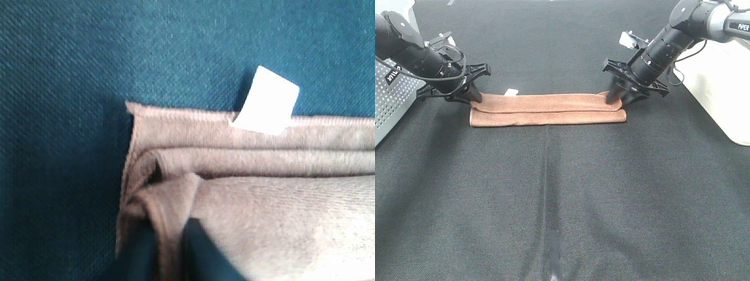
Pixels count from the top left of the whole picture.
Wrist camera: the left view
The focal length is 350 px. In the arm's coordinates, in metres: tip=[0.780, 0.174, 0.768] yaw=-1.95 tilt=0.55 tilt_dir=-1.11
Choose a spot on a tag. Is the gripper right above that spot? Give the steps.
Tag: pixel (266, 100)
Where the gripper would land: (133, 226)
Offset right in the image ≈ 0.070 m
Offset up in the image ≈ 0.062 m
Image right, in the arm's axes = (cos(yaw), sin(yaw)) = (cos(-1.95), sin(-1.95)) = (-0.370, -0.929)
Image up, in the arm's axes = (-sin(yaw), cos(yaw)) = (0.929, -0.370)
Move = offset right * image right + offset up * image up = 0.070 * (-0.370, -0.929) + 0.062 * (0.929, -0.370) = (0.032, -0.088) m
Target = tip + move = (0.780, 0.174) + (0.032, -0.088) = (0.812, 0.086) m
Distance to move = sqrt(0.032^2 + (-0.088)^2) = 0.094 m
Lined up (within 0.02 m)? 0.094 >= 0.02, so no
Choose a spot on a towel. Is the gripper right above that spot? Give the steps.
Towel: pixel (296, 225)
Where the gripper would land: (133, 226)
Offset right in the image ≈ 0.065 m
Offset up in the image ≈ 0.002 m
Image right, in the arm's axes = (cos(yaw), sin(yaw)) = (cos(-1.95), sin(-1.95)) = (-0.370, -0.929)
Image up, in the arm's axes = (-sin(yaw), cos(yaw)) = (0.929, -0.370)
Move = offset right * image right + offset up * image up = 0.065 * (-0.370, -0.929) + 0.002 * (0.929, -0.370) = (-0.022, -0.061) m
Target = tip + move = (0.780, 0.174) + (-0.022, -0.061) = (0.758, 0.113) m
Distance to move = sqrt((-0.022)^2 + (-0.061)^2) = 0.065 m
Lined up (within 0.02 m)? 0.065 >= 0.02, so no
